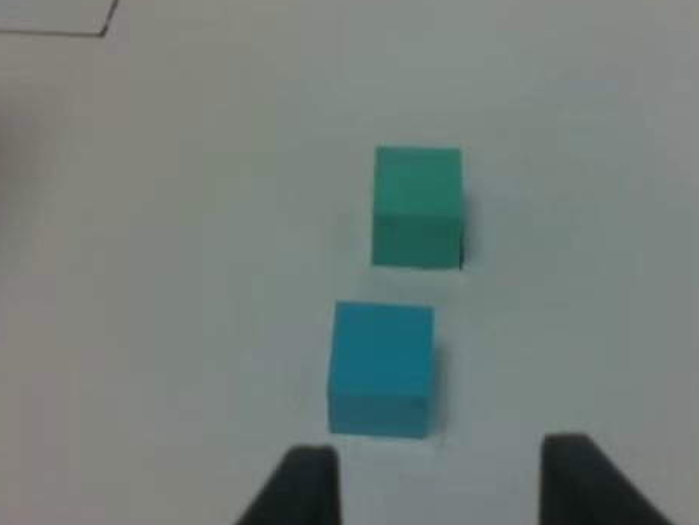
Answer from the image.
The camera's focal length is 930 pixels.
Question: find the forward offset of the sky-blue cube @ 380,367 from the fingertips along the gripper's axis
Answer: 22cm.

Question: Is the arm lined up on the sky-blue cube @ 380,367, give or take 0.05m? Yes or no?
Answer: No.

